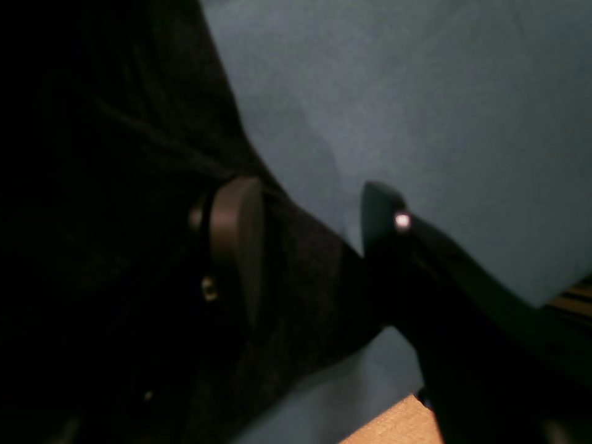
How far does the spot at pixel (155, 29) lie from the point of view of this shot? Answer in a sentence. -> The camera is separated from the spot at pixel (155, 29) by 109 millimetres.
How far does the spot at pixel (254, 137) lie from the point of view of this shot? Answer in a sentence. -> The camera is separated from the spot at pixel (254, 137) by 129 millimetres.
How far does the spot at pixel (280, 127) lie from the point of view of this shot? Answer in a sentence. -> The camera is separated from the spot at pixel (280, 127) by 130 millimetres.
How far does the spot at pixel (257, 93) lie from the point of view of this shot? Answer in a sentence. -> The camera is separated from the spot at pixel (257, 93) by 126 millimetres.
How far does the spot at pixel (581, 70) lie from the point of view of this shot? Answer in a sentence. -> The camera is separated from the spot at pixel (581, 70) by 148 millimetres.
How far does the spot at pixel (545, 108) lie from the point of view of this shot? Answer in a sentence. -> The camera is separated from the spot at pixel (545, 108) by 146 millimetres.
